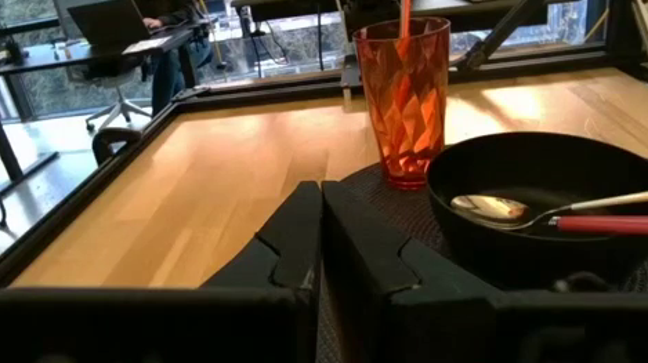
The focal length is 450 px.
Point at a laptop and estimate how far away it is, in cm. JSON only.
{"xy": [111, 24], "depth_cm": 223.5}
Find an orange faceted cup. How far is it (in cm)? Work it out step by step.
Location: (402, 61)
Edge pixels: (368, 103), (445, 103)
Size in pixels = 445 - 368 = 77 px
Actual size ~ 7.1 cm
Distance from the camera = focal length * actual size / size in pixels = 450 * 7.1 / 77 = 41.5 cm
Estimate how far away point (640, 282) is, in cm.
28.9
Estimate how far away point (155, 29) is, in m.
2.42
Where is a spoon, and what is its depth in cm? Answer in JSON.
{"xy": [500, 213], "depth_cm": 34.5}
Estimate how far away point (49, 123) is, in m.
3.67
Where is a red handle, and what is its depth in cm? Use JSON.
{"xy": [644, 225], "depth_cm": 23.8}
